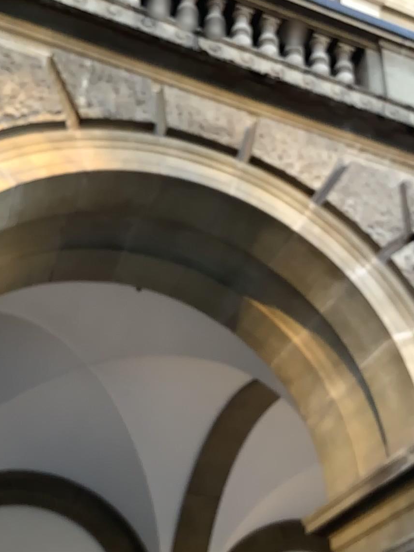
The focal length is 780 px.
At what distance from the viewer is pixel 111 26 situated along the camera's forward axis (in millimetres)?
4471

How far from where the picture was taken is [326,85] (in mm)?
4832

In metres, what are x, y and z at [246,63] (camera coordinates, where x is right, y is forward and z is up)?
(0.23, 4.69, 1.25)

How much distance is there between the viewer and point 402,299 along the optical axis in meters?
4.27

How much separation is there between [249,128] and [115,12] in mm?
982

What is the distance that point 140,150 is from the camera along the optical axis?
4206mm

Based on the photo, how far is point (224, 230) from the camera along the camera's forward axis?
4509 mm

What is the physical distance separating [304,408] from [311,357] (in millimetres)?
386

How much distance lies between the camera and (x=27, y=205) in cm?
392

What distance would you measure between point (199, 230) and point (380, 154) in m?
1.29

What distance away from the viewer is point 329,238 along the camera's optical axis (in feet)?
14.3

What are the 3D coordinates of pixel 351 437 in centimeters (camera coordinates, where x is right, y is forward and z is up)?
(84, 447, -94)

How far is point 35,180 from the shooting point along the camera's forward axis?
12.6 feet

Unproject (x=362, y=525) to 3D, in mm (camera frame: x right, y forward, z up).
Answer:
(848, 4178, -1356)

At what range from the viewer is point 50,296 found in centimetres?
485
